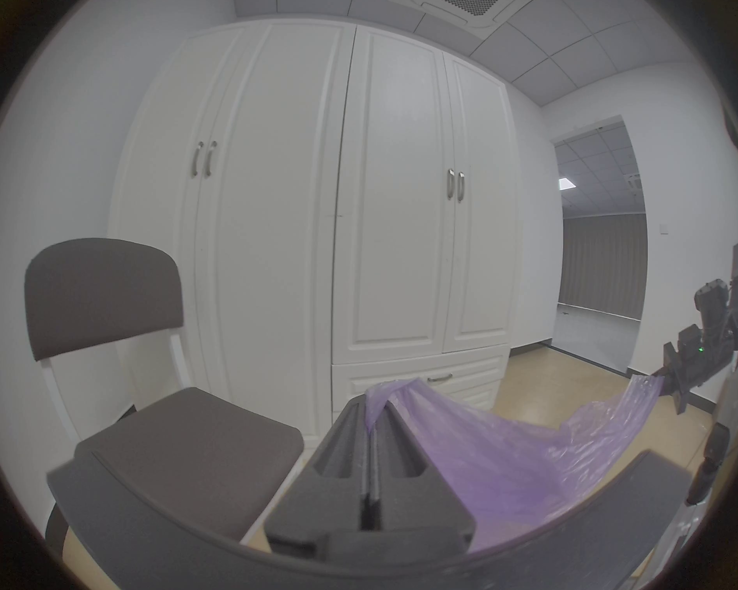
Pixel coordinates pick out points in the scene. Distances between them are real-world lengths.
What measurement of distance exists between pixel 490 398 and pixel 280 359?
3.152 feet

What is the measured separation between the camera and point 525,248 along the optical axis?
1500mm

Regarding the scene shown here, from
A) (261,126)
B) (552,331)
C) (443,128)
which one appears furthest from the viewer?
(552,331)

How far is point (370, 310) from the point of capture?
0.606 metres

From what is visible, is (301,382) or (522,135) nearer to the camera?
(301,382)

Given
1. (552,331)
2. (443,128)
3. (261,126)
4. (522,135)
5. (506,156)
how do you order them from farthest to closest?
(552,331), (522,135), (506,156), (443,128), (261,126)

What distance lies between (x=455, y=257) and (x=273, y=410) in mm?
798

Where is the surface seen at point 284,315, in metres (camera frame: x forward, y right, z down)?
(0.540, -0.236, 0.057)

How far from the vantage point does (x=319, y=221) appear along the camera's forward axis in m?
0.527

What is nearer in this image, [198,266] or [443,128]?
[198,266]

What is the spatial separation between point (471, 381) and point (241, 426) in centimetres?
82.9

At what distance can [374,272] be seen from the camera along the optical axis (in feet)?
1.940

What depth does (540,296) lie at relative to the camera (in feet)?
5.428

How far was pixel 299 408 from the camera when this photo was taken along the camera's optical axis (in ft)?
1.944

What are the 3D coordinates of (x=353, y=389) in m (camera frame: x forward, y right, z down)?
(0.626, -0.052, 0.309)

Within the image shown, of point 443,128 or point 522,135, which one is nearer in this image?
point 443,128

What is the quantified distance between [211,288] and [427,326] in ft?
2.222

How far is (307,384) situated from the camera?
587mm

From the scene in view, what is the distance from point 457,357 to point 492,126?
0.995 meters

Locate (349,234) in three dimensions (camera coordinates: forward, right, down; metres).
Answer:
(0.554, -0.055, -0.170)

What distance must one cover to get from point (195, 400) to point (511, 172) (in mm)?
1321

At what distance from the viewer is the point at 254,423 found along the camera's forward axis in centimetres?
32.6

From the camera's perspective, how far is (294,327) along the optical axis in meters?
0.552
